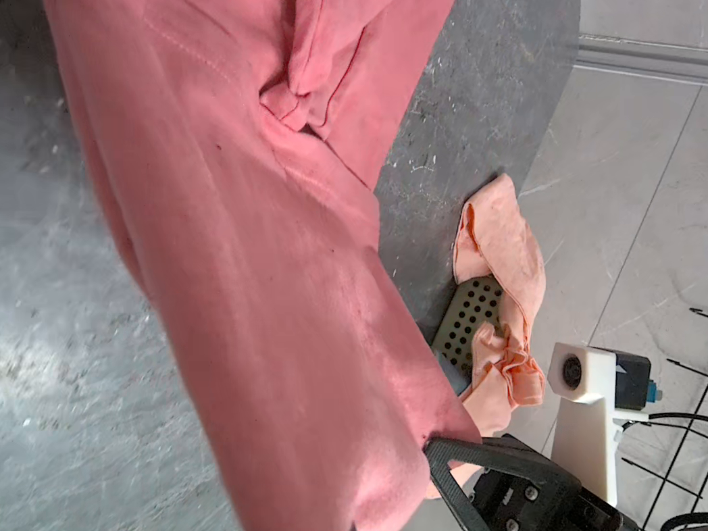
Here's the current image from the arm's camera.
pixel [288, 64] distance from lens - 20.7cm
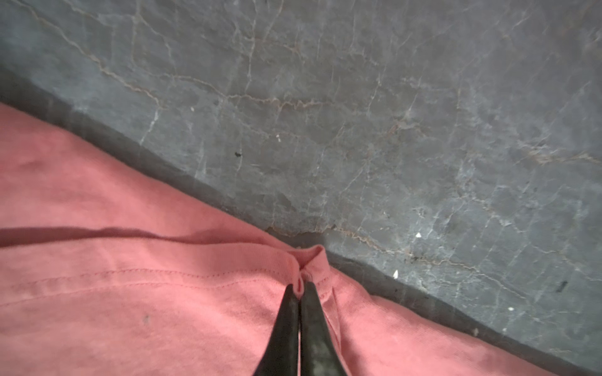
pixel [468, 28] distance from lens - 10.2cm
